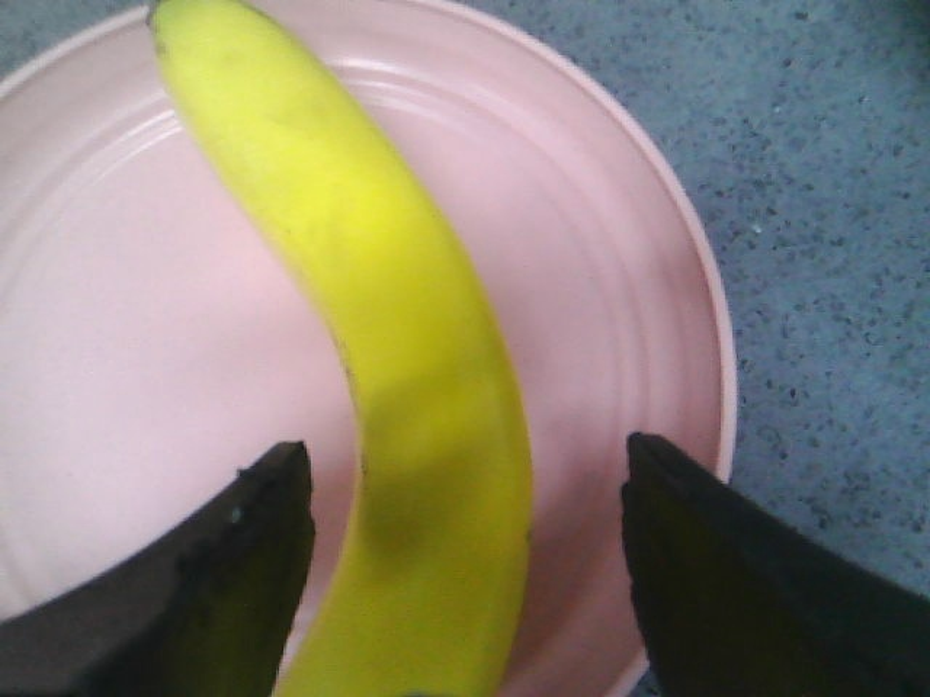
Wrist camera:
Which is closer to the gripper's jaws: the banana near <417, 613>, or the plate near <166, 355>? banana
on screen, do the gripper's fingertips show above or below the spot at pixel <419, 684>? above
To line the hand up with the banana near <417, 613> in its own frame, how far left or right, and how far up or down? left by 0.008 m, down by 0.025 m
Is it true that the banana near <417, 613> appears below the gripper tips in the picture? yes
